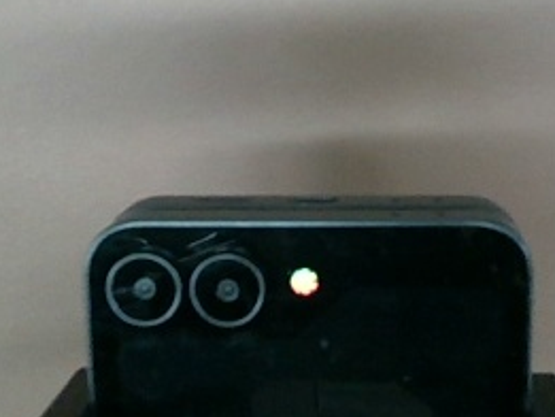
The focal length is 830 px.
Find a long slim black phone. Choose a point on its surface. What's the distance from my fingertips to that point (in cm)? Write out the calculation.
Where the fingertips would meet: at (316, 401), depth ≈ 16.4 cm
Long slim black phone: at (311, 362), depth ≈ 13.2 cm
Forward = object depth - fingertip depth = 13.2 - 16.4 = -3.2 cm
Right of the fingertips ≈ 0.1 cm
Down from the fingertips ≈ -1.8 cm
Straight-line distance = √(forward² + right² + down²) = √((-3.2)² + 0.1² + (-1.8)²) = 3.7 cm
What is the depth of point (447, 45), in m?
0.246
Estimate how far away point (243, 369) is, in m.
0.133
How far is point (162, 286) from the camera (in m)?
0.132
